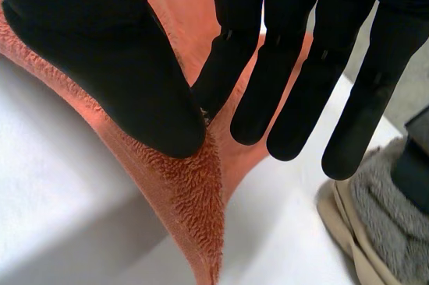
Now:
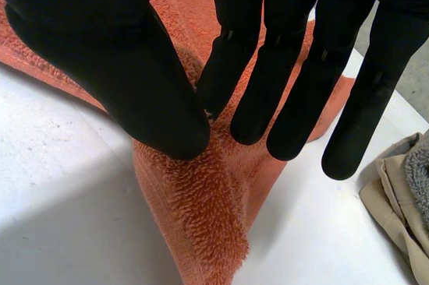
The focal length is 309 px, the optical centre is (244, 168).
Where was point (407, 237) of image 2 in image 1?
[353, 246]
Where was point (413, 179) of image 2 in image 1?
[357, 197]
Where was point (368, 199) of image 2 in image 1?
[324, 212]
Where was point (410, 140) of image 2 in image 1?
[373, 153]
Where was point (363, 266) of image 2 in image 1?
[313, 272]
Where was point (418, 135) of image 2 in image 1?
[379, 148]
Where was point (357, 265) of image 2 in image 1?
[307, 271]
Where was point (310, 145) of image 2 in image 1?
[273, 163]
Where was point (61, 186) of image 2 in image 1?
[44, 215]
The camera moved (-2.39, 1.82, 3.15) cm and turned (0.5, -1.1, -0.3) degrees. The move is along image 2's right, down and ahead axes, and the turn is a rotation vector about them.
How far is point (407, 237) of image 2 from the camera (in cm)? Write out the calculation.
Same point in image 1: (353, 246)
Lens distortion: small
Corrected for the turn = (353, 246) rotated by (-0.5, 1.1, 0.3) degrees = (360, 250)
Parallax in x = 360 - 407 = -47 px
Pixels from centre = 360 - 244 = 116 px
Depth = (focal length * move right - pixels from centre * move ahead) / parallax = (309 * (-2.39) - 116 * 3.15) / (-47) = (-738.51 - 365.4) / (-47) = -1103.91 / (-47) = 23.5 cm
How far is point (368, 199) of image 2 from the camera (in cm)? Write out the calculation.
Same point in image 1: (324, 212)
Lens distortion: small
Corrected for the turn = (324, 212) rotated by (-0.5, 1.1, 0.3) degrees = (330, 215)
Parallax in x = 330 - 368 = -38 px
Pixels from centre = 330 - 244 = 86 px
Depth = (focal length * move right - pixels from centre * move ahead) / parallax = (309 * (-2.39) - 86 * 3.15) / (-38) = (-738.51 - 270.9) / (-38) = -1009.41 / (-38) = 26.6 cm
